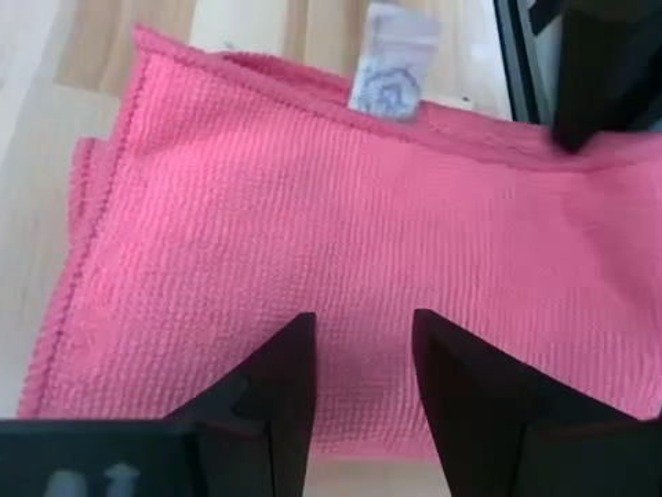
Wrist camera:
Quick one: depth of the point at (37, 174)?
12.7 cm.

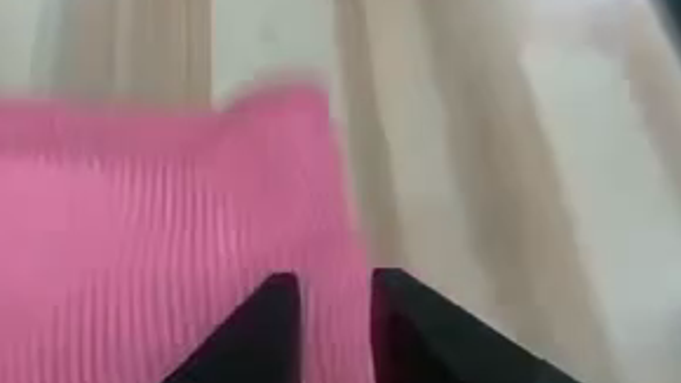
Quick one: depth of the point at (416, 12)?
21.8 cm.

